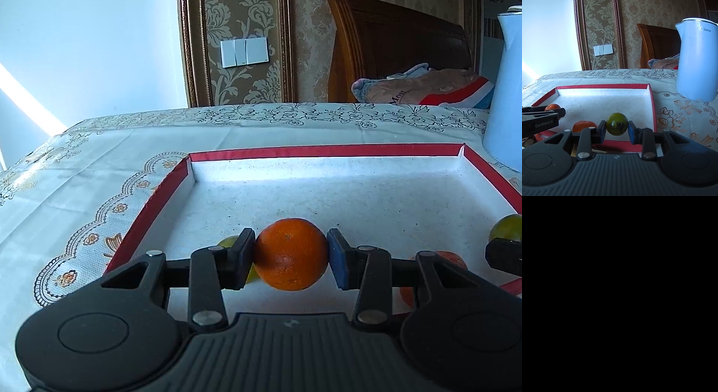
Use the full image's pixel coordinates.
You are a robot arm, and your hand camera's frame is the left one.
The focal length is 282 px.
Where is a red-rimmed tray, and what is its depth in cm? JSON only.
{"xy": [324, 151], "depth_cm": 29.0}
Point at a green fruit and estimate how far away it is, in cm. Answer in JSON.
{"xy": [510, 226], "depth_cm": 13.4}
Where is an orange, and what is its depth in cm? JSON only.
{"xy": [291, 253], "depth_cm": 13.3}
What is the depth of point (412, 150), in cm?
29.0
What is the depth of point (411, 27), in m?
1.398
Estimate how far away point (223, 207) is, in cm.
26.0
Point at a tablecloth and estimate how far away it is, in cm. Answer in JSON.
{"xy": [88, 172], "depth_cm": 33.5}
